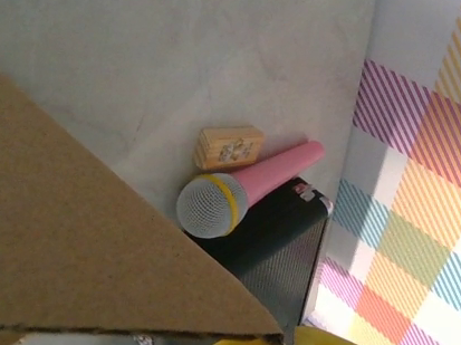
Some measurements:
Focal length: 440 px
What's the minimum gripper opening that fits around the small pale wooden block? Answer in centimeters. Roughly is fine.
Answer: 4
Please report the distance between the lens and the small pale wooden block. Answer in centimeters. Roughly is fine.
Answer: 35
